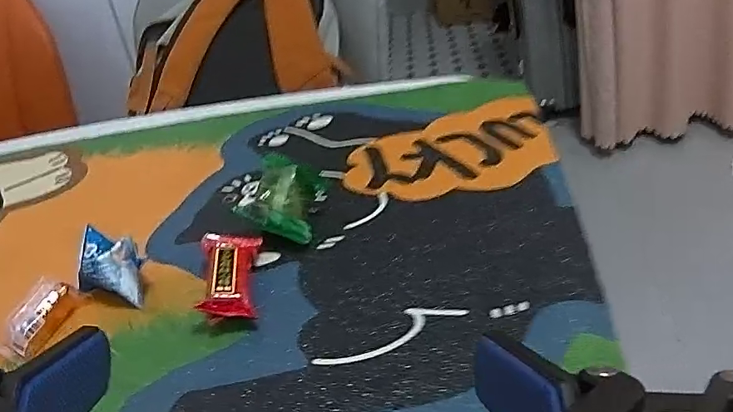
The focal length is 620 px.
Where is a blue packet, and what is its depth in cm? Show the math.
Position in the image: (110, 262)
Endpoints: (105, 293), (122, 238)
Size in the image = √((122 - 105)² + (293 - 238)²) = 58 px
True size ≈ 3.4 cm
Depth = focal length · true size / size in the image = 620 · 3.4 / 58 = 36.3 cm
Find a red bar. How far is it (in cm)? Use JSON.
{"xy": [228, 276], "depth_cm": 32.8}
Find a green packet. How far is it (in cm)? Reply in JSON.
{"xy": [280, 195], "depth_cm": 37.0}
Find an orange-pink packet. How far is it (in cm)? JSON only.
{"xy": [35, 316], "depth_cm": 33.6}
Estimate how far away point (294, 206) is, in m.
0.369
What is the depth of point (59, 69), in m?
1.139
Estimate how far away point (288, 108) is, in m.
0.554
